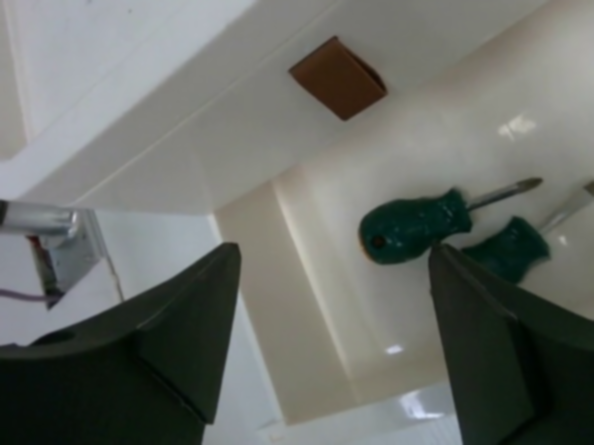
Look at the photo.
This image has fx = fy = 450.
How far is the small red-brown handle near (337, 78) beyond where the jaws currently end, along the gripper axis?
47 mm
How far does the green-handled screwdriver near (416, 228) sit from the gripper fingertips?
88 mm
